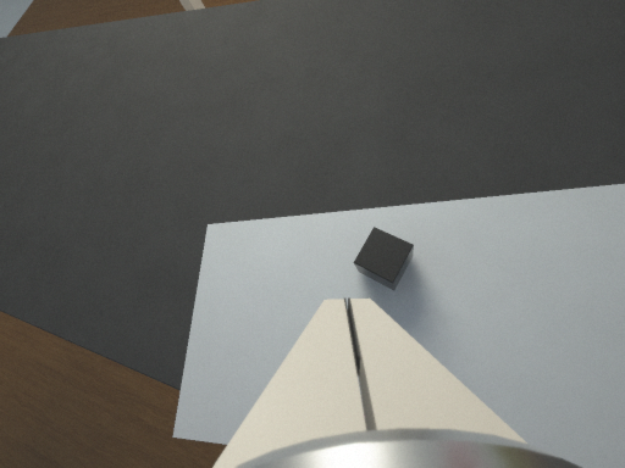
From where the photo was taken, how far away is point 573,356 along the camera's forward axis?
209 millimetres

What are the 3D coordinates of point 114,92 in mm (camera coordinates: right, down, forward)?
(-339, -243, 501)

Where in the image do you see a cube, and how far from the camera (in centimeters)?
(383, 257), 23.6 centimeters

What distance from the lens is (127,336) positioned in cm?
32.1

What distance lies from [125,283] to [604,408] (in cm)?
44.8

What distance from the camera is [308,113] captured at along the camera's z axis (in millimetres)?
360

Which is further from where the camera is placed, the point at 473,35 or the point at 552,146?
the point at 473,35

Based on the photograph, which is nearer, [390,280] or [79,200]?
[390,280]

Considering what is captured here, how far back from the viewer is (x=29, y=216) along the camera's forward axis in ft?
1.464

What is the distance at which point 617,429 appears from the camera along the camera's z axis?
0.623 ft

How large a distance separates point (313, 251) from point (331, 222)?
35 mm

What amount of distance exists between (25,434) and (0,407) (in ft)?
0.808

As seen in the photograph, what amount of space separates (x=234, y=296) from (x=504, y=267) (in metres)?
0.248

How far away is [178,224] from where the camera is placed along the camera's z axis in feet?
1.169

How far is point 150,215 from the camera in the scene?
37.5 cm

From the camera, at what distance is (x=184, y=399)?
10.95 inches

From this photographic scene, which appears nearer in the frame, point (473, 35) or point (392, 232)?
point (392, 232)

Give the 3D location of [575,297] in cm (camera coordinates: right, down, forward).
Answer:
(19.8, 4.8, 22.0)
